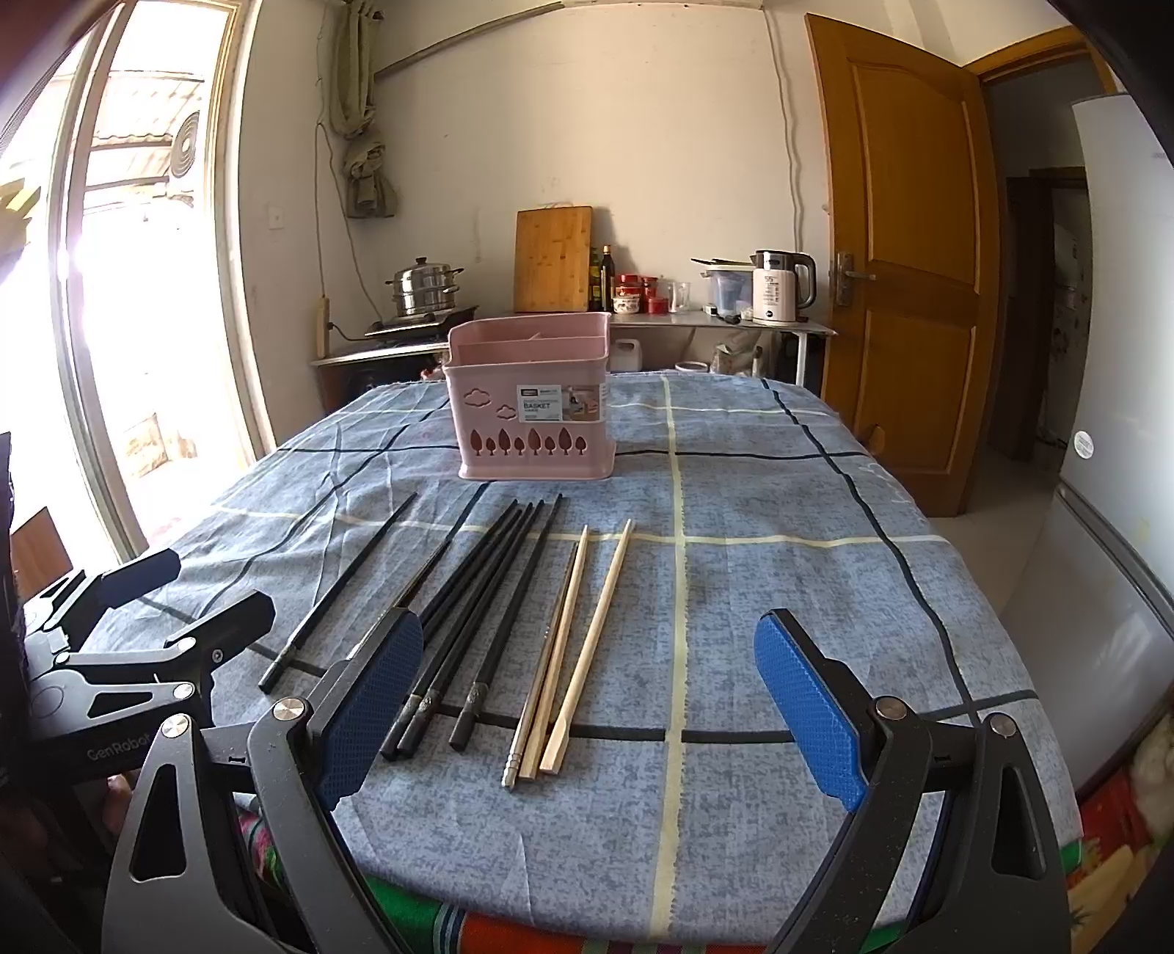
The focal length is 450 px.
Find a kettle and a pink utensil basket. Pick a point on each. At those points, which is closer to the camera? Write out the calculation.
Kettle: pixel (776, 282), depth ≈ 117.2 cm
Pink utensil basket: pixel (527, 379), depth ≈ 37.8 cm
Depths: 37.8 < 117.2
Closer to the camera: pink utensil basket
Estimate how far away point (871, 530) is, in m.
0.300
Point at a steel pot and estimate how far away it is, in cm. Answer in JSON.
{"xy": [422, 289], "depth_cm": 147.1}
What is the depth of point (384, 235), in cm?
167.8
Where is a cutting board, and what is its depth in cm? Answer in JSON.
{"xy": [552, 240], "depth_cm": 158.8}
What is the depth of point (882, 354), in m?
1.283
